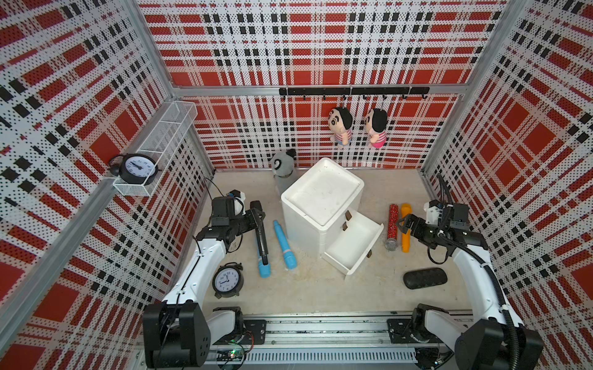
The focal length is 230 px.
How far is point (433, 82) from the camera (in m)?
0.92
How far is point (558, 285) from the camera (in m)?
0.61
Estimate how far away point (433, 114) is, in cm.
101.4
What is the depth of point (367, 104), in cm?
99.7
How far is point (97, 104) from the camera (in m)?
0.61
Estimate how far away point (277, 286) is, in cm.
85.2
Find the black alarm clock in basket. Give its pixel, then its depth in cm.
(138, 169), 65.2 cm
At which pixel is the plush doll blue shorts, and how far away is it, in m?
(340, 119), 0.929 m
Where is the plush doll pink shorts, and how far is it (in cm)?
(376, 121), 95.6 cm
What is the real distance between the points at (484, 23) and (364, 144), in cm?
60.7
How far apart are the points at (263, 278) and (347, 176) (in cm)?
50.2
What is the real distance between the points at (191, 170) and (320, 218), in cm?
73.3
